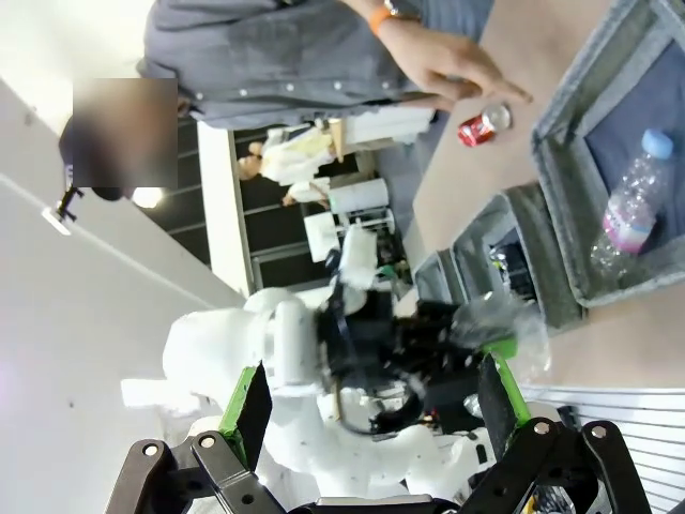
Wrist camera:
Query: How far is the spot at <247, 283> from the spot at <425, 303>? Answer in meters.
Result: 6.31 meters
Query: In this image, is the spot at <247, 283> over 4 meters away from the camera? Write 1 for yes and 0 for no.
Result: 1
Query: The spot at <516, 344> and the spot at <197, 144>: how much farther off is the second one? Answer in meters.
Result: 6.38 meters
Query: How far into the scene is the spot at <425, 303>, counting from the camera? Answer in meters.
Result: 0.38 meters
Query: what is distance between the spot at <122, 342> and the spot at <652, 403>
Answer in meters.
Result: 2.73 meters
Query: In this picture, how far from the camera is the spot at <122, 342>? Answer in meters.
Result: 2.33 meters
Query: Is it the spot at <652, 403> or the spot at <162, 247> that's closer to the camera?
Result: The spot at <652, 403>
